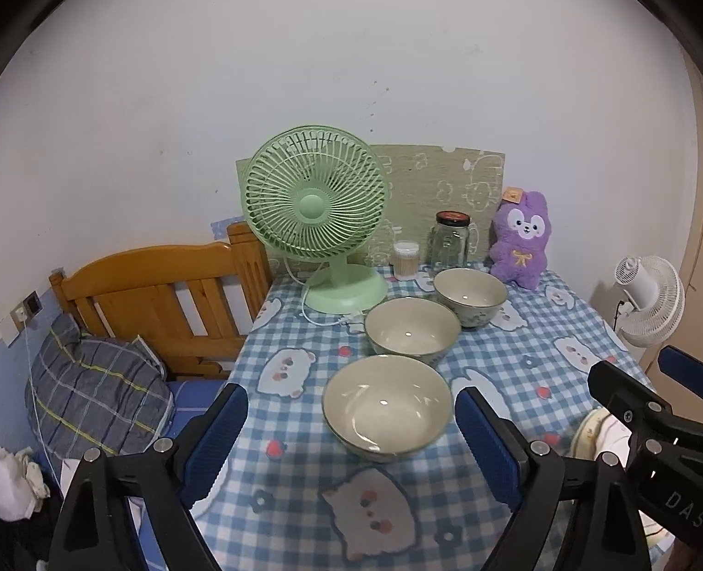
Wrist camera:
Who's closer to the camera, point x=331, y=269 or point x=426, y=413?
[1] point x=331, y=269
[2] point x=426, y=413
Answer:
2
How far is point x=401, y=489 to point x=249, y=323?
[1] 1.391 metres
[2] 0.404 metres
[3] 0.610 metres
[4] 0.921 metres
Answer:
3
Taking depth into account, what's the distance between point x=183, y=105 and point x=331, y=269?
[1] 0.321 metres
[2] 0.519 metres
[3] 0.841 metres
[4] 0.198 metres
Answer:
2
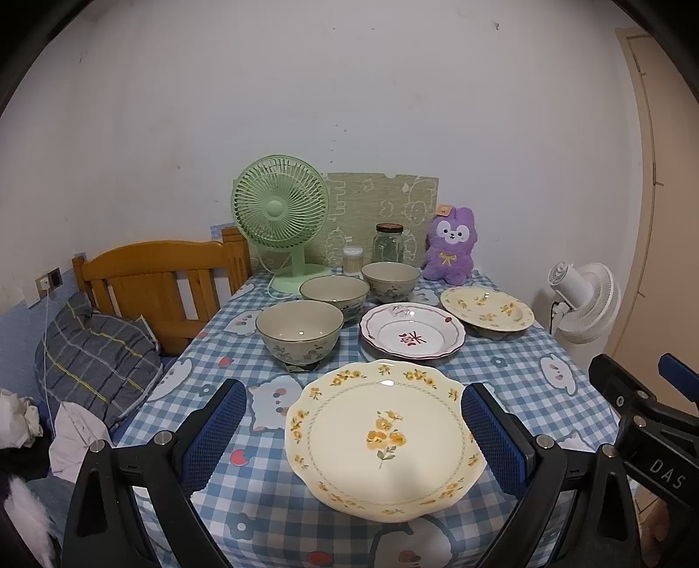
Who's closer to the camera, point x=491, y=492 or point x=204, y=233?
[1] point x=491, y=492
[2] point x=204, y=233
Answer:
1
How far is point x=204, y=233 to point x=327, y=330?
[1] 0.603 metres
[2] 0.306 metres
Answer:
1
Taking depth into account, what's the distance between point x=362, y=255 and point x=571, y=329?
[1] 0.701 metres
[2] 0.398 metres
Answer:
1
